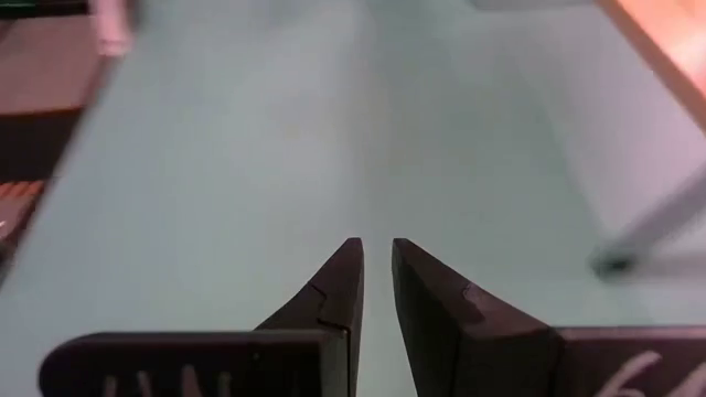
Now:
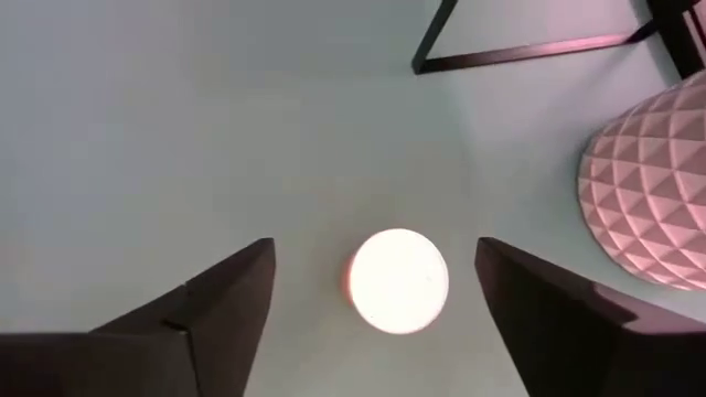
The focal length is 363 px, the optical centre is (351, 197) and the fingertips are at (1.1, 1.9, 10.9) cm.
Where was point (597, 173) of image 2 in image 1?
out of view
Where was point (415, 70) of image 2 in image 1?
[595, 271]
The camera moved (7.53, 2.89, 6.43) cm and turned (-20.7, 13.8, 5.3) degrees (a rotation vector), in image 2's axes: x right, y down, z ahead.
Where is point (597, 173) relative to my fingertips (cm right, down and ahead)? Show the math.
In image 1: out of view, so can't triangulate
Depth by eye ≈ 23.2 cm
Right of the camera ≈ 15.9 cm
Down from the camera ≈ -1.5 cm
From the fingertips = (right, down, depth) - fingertips = (15.9, -1.5, 23.2) - (1.1, 1.9, 10.9) = (14.8, -3.4, 12.3) cm
Between the fingers? no
